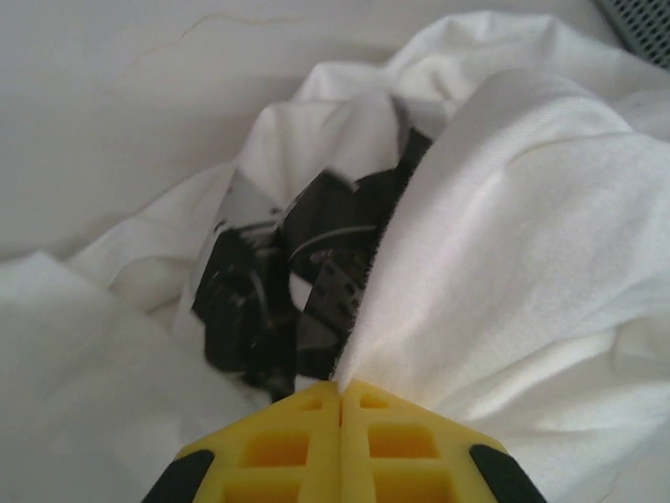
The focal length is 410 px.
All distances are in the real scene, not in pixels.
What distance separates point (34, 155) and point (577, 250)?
21.6 centimetres

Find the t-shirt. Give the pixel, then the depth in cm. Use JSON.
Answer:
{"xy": [523, 241], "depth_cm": 9.9}

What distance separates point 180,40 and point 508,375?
250 mm

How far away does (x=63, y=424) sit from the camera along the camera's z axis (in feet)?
0.489

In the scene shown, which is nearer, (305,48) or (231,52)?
(231,52)

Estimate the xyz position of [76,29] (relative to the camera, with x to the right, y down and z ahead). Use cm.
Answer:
(-13.8, -11.8, 21.8)

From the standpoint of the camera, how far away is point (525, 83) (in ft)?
0.363

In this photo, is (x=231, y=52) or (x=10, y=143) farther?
(x=231, y=52)

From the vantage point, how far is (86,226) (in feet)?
0.592

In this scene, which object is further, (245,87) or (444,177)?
(245,87)

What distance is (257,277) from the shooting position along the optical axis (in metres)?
0.144

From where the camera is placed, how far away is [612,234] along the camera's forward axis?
0.097 metres

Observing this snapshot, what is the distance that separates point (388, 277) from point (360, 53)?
260 mm

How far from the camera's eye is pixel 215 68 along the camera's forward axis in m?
0.244

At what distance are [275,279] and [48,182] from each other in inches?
4.71

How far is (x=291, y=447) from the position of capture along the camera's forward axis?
73 mm

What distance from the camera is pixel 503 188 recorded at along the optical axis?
101 mm

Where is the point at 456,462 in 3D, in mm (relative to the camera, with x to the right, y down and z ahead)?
(18, 31, 60)
